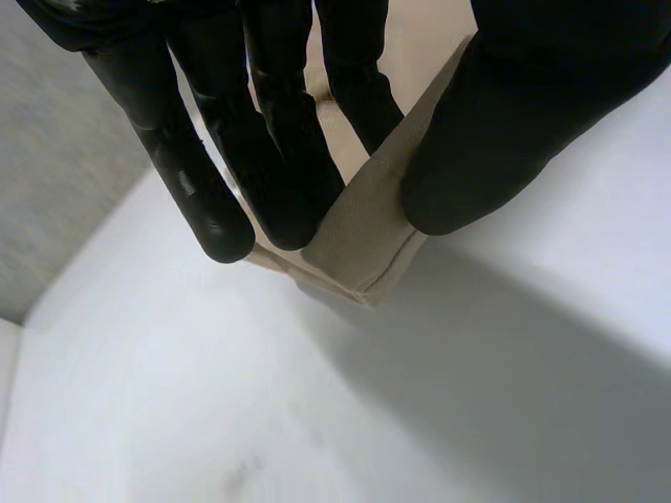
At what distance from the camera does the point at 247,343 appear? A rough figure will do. 274 mm.
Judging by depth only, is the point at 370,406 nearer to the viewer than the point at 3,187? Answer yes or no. Yes.
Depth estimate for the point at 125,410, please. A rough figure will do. 322 mm.
